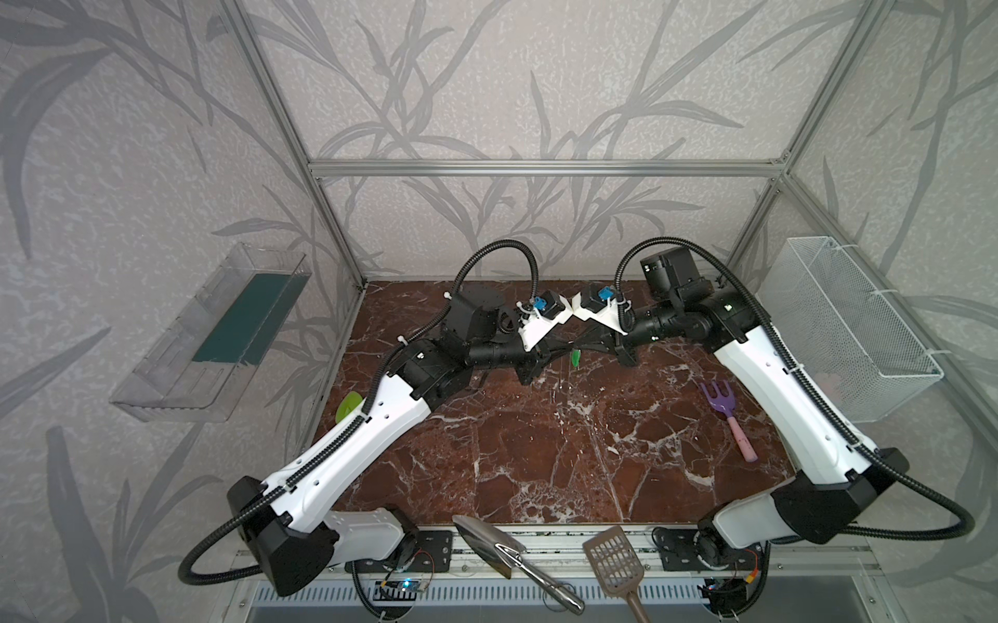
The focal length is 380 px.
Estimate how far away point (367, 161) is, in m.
0.96
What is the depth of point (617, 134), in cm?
92.7
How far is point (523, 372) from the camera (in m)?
0.59
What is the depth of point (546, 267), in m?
1.25
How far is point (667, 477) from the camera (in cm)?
85.5
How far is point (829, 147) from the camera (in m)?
0.86
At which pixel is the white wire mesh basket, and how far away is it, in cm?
(866, 363), 62.3 cm
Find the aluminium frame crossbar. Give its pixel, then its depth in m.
(320, 167), 0.950 m
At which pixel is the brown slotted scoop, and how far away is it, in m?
(615, 561), 0.727 m
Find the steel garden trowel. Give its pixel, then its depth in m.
(502, 553), 0.738 m
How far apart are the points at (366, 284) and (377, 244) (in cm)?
15.4
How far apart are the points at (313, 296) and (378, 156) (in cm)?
41.2
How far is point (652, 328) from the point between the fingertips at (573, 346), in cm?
14.2
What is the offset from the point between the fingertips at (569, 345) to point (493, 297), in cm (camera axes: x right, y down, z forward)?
-11.8, -7.6, -13.4
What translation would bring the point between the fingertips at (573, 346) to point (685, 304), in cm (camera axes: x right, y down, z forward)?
13.5, -6.8, -13.5
